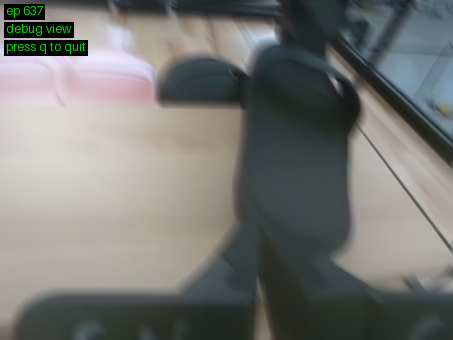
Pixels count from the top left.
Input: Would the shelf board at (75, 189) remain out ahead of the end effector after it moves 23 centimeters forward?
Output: no
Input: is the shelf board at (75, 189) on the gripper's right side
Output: no
